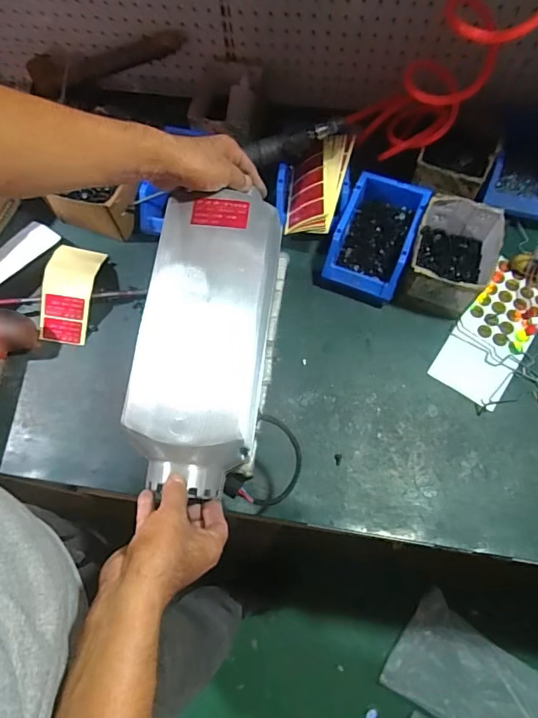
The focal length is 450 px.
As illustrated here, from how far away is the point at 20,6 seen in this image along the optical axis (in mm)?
781

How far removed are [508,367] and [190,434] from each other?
1.634 ft

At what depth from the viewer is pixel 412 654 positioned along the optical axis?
1157 mm

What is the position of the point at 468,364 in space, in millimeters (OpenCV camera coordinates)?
(303, 9, 690)

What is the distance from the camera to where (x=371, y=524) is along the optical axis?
613 millimetres

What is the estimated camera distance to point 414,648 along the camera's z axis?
1162mm

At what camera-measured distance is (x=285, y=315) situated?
724 millimetres

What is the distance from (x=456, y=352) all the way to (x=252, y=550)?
2.706 feet

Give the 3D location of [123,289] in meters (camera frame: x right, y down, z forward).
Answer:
(-0.238, -0.113, 0.741)

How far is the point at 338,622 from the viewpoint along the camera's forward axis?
119.6cm

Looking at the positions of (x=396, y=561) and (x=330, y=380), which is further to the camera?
(x=396, y=561)

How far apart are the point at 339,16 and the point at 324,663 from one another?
139.9 centimetres

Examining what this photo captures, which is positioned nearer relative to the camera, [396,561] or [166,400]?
[166,400]

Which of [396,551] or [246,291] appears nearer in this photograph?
[246,291]

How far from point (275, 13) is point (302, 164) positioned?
234 mm

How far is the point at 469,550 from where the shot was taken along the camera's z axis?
0.595m

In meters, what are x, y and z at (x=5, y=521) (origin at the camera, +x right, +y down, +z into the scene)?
(-0.188, 0.116, 0.325)

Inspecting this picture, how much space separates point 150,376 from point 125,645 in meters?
0.245

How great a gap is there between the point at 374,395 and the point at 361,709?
3.052 ft

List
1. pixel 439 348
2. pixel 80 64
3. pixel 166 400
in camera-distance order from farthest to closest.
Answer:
1. pixel 80 64
2. pixel 439 348
3. pixel 166 400

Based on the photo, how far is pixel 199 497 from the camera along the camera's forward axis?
1.566ft

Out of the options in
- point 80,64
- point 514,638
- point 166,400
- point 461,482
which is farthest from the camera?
point 514,638

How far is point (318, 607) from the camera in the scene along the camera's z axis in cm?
120.8
